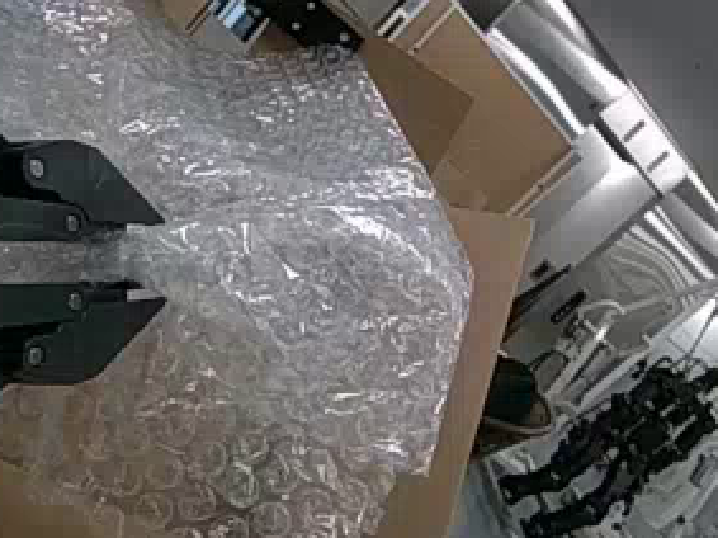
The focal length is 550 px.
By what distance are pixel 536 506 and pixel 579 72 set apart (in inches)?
136.05

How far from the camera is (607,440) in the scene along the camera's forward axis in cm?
278.9

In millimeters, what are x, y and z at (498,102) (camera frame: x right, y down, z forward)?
(887, -1055, 3433)

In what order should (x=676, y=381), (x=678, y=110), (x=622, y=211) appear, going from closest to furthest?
1. (x=676, y=381)
2. (x=678, y=110)
3. (x=622, y=211)

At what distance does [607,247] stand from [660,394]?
2.608 meters

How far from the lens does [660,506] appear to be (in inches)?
167.89

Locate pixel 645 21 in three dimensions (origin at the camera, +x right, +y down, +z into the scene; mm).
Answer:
(1899, -1639, 3505)

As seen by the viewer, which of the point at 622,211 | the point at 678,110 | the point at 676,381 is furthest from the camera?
the point at 622,211

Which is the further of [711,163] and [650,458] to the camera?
[711,163]

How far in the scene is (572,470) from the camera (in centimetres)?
285.8

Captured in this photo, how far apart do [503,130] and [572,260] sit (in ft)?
6.814

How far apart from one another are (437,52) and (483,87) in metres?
0.362

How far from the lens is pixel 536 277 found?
17.109 ft

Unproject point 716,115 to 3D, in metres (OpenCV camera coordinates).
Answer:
(2.487, -1.067, 3.665)

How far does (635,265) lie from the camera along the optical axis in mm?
5253

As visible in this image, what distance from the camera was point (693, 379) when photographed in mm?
2680

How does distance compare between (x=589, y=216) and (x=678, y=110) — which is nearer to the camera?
(x=678, y=110)

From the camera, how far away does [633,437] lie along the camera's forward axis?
2764mm

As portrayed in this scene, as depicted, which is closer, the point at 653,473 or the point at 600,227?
the point at 653,473

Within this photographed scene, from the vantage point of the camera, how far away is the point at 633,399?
8.880ft

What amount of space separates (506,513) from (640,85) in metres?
3.394

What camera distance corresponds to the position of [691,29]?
3196 millimetres

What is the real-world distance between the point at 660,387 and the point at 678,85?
7.729 feet
